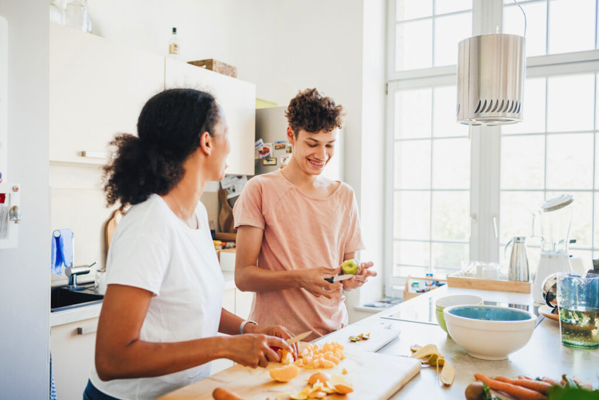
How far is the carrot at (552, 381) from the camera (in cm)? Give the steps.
Endpoints: (540, 378), (561, 385)
Real span ≈ 4.4 cm
Apparent span = √((561 - 540)² + (385 - 378)²) = 22 px
Focal length ≈ 480 px
Distance = focal length × real span / apparent span = 480 × 4.4 / 22 = 96.0 cm
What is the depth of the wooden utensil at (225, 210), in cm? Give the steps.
Endpoints: (223, 188), (226, 232)
Real span ≈ 32.3 cm
Apparent span = √((226 - 223)² + (232 - 188)²) = 44 px
Distance = focal length × real span / apparent span = 480 × 32.3 / 44 = 352.4 cm
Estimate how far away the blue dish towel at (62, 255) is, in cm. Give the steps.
Endpoints: (61, 228), (61, 275)
Real span ≈ 23.7 cm
Apparent span = 275 - 228 = 47 px
Distance = focal length × real span / apparent span = 480 × 23.7 / 47 = 242.0 cm
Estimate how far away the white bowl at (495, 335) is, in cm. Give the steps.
Endpoints: (443, 317), (536, 324)
Real span ≈ 22.8 cm
Apparent span = √((536 - 443)² + (324 - 317)²) = 93 px
Distance = focal length × real span / apparent span = 480 × 22.8 / 93 = 117.7 cm
